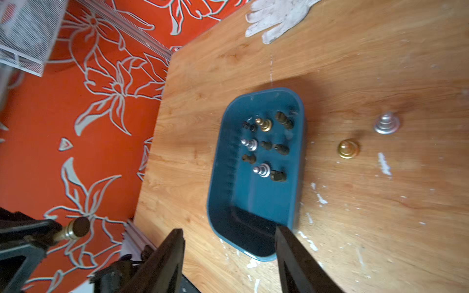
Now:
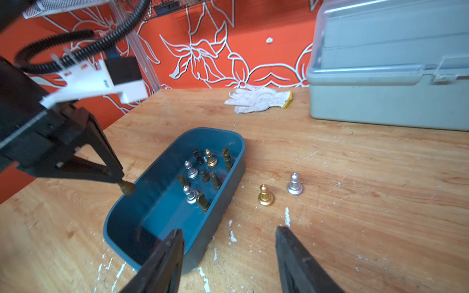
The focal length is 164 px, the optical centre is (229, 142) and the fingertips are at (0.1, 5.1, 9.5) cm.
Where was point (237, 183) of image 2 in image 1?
[305, 141]
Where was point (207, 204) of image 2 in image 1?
[281, 175]
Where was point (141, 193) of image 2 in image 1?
[219, 181]
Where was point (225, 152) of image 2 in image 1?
[279, 116]
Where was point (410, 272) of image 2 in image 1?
out of view
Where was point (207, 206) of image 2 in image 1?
[282, 176]
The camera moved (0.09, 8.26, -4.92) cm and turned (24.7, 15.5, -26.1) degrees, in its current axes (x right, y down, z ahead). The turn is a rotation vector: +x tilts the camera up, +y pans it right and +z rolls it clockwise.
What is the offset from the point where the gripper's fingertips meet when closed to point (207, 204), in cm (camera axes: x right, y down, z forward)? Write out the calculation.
In image 1: (281, 175)
Lens distortion: small
Without the rotation = (281, 175) rotated by (-24.7, -15.5, 26.1) degrees = (201, 271)
Disparity in y = 271 - 204 = 67 px
Pixels from centre = 271 - 142 = 129 px
Depth = (focal length * move down - pixels from centre * move ahead) / disparity = (164 * 8.26 - 129 * (-4.92)) / 67 = (1354.64 - (-634.68)) / 67 = 1989.32 / 67 = 29.7 cm
Right of the camera ≈ -4.0 cm
Down from the camera ≈ 10.3 cm
From the fingertips = (right, down, depth) - fingertips = (-4.0, 10.3, 29.7) - (0.1, 5.1, 9.5) = (-4.1, 5.2, 20.2) cm
Between the fingers? no
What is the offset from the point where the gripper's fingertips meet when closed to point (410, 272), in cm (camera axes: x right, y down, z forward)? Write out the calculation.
In image 1: out of view, so can't triangulate
Depth by eye ≈ 18.4 cm
Right of the camera ≈ 20.3 cm
Down from the camera ≈ 13.6 cm
From the fingertips = (right, down, depth) - fingertips = (20.3, 13.6, 18.4) - (0.1, 5.1, 9.5) = (20.2, 8.5, 8.9) cm
Between the fingers? no
